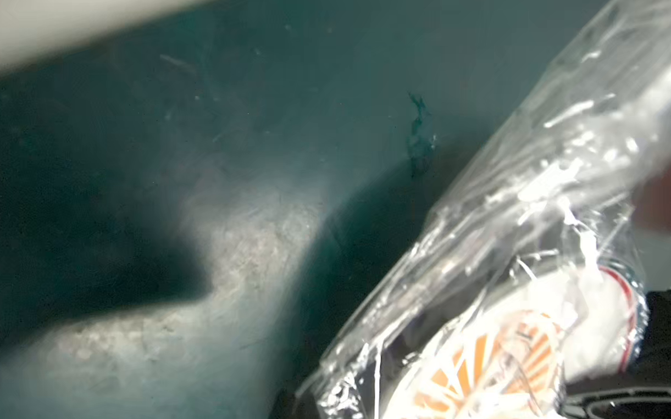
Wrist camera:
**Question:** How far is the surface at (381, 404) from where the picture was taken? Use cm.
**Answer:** 11.8 centimetres

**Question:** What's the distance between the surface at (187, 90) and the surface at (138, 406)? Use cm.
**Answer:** 8.7 centimetres

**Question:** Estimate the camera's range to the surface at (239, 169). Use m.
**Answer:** 0.101 metres

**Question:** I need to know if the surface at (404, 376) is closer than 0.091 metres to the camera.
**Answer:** nope

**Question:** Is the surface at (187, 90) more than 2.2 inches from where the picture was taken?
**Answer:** yep

